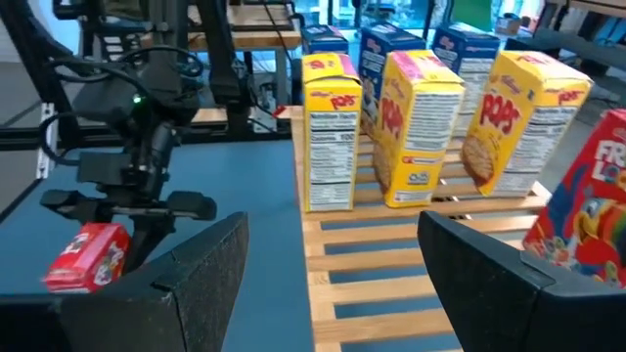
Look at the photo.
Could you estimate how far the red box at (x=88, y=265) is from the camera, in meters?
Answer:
around 0.292 meters
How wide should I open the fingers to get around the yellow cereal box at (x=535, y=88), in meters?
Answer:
around 0.077 meters
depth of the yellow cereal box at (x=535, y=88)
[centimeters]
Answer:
around 25.3 centimeters
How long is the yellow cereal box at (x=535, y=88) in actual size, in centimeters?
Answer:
around 13.3 centimeters
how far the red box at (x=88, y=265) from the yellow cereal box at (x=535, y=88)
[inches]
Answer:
around 16.4 inches
